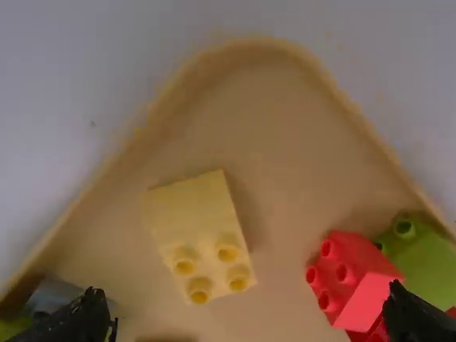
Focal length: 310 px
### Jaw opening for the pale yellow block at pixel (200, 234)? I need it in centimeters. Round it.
3 cm

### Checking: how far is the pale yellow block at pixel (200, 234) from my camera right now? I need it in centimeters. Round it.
12 cm

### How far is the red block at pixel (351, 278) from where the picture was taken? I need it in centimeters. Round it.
13 cm

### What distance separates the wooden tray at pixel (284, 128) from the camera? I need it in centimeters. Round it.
12 cm

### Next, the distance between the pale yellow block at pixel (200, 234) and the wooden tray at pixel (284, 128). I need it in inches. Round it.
2 in

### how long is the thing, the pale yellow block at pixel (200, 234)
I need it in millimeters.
50 mm

